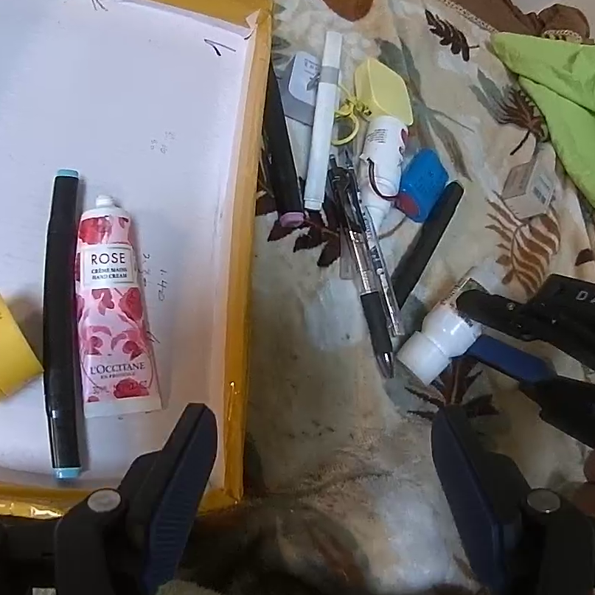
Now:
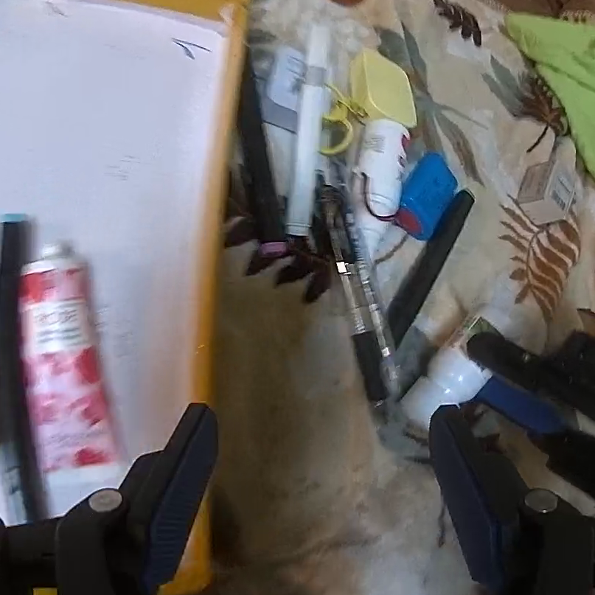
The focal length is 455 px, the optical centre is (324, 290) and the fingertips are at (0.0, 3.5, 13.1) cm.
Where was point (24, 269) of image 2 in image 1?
[79, 215]
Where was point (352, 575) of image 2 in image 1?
[369, 502]
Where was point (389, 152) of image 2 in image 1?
[391, 143]
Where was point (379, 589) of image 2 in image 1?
[394, 515]
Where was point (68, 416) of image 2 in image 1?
[113, 348]
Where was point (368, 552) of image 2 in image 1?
[382, 483]
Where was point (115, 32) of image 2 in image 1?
[153, 29]
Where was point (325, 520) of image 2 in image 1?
[340, 459]
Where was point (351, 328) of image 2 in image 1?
[360, 289]
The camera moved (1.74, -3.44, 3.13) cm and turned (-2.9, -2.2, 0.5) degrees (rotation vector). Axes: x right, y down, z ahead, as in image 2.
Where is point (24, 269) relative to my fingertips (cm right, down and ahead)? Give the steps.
Match in image 1: (79, 215)
Lens distortion: too large to triangulate
Estimated depth ≈ 16.3 cm
Right of the camera ≈ -12.8 cm
Down from the camera ≈ -0.9 cm
From the fingertips = (right, down, depth) - fingertips = (-12.8, -0.9, 16.3) - (0.0, 3.5, 13.1) = (-12.8, -4.4, 3.2) cm
Would the fingertips close on that exact spot? no
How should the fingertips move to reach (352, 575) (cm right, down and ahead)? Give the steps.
Match in image 1: (369, 502)
Lens distortion: too large to triangulate
Estimated depth ≈ 16.9 cm
Right of the camera ≈ 1.2 cm
Down from the camera ≈ 12.3 cm
From the fingertips = (right, down, depth) - fingertips = (1.2, 12.3, 16.9) - (0.0, 3.5, 13.1) = (1.2, 8.8, 3.8) cm
Would the fingertips close on that exact spot? no
